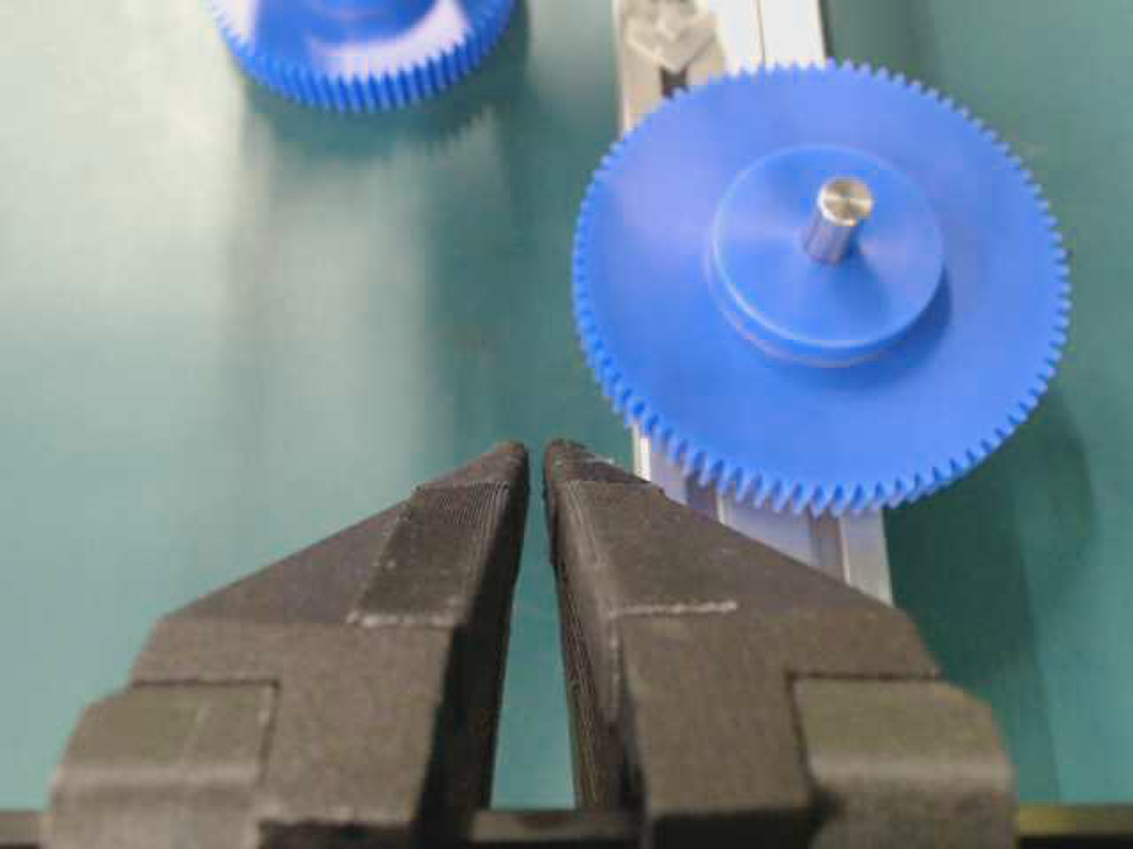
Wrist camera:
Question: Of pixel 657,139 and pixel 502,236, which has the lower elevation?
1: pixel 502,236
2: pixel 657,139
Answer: 1

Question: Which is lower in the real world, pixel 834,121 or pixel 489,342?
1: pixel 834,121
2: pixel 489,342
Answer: 2

